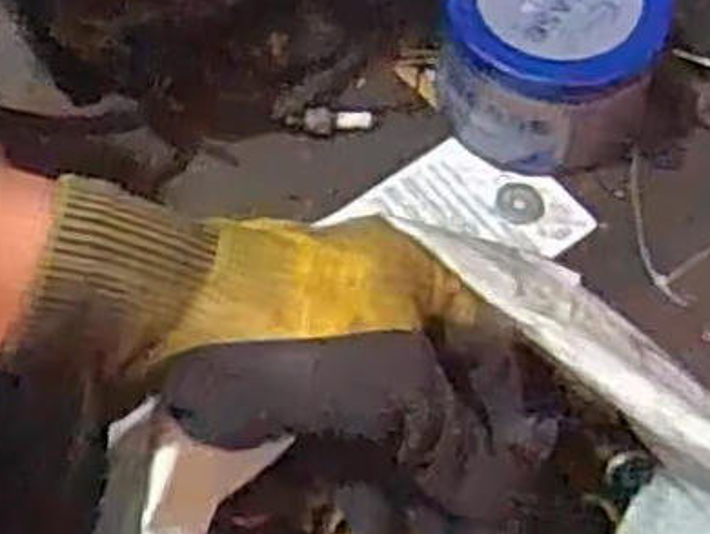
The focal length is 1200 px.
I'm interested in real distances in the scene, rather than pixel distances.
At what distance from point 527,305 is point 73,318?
0.18 metres

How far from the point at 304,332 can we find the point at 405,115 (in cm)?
40.9

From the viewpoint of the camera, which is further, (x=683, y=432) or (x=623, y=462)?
(x=623, y=462)

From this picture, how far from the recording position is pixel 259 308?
13.75 inches

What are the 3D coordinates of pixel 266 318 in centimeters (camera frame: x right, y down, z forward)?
(-2.6, 1.5, 35.0)

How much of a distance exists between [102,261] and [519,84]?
36.2cm

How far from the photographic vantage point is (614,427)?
0.57m

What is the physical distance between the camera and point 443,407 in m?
0.41

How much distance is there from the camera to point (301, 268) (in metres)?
0.36

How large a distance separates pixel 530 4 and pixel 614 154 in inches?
4.60

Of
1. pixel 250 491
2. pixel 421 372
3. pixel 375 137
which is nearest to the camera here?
pixel 421 372

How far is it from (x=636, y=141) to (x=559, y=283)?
271 mm

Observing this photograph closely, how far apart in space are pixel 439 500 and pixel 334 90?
313 mm

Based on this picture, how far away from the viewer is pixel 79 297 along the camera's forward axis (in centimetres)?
34.8

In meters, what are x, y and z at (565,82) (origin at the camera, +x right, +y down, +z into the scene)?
(0.113, -0.099, 0.649)

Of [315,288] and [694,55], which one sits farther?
[694,55]

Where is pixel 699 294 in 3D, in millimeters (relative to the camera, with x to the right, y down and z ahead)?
(194, 15, 687)

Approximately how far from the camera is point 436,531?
1.703ft

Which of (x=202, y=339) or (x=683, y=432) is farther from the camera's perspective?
(x=683, y=432)

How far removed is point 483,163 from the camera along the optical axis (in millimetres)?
726

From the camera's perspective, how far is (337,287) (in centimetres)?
36.1

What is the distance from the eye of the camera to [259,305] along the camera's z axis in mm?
349

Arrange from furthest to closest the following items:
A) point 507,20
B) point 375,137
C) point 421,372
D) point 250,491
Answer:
point 375,137 > point 507,20 > point 250,491 > point 421,372
